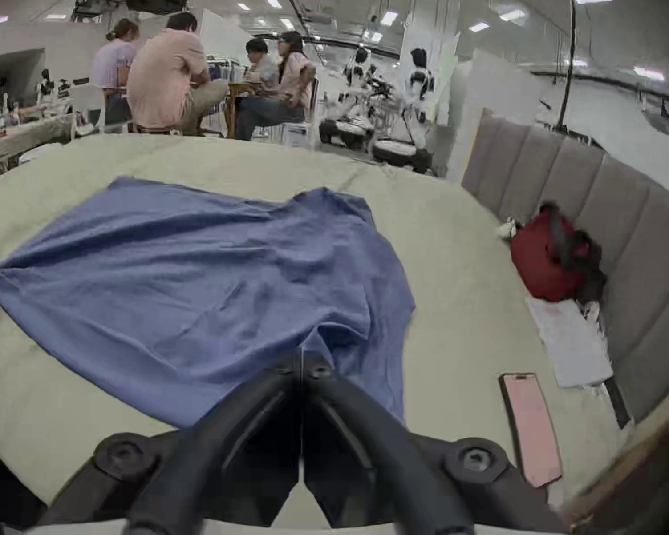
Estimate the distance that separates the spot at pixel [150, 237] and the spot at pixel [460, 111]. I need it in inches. 129.7 inches.
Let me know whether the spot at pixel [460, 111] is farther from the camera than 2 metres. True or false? True.
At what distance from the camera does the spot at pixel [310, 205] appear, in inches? 18.9 inches.
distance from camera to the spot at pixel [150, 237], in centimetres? 32.5 centimetres.
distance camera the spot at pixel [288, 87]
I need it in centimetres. 159.7 centimetres.
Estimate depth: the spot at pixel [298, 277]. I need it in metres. 0.336 metres.
